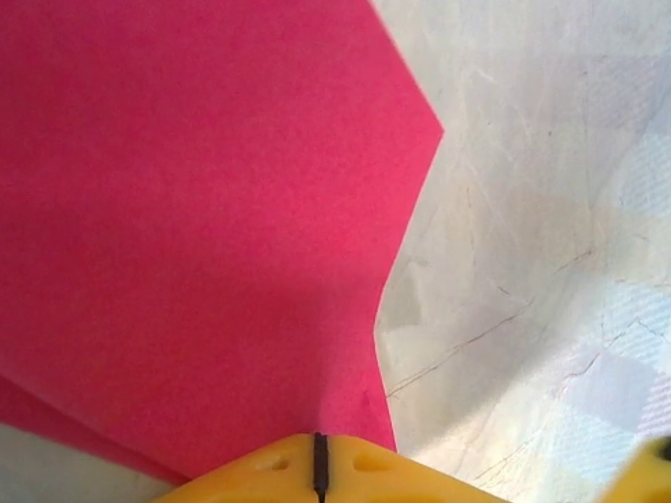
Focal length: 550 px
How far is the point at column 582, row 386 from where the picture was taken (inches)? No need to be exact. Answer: 8in
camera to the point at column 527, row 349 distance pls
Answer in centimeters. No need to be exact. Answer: 15cm
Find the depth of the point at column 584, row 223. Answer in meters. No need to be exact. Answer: 0.16m
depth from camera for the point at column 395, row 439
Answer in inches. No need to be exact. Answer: 4in
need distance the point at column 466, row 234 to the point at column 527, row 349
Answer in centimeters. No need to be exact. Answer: 6cm
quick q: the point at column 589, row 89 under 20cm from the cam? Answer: yep
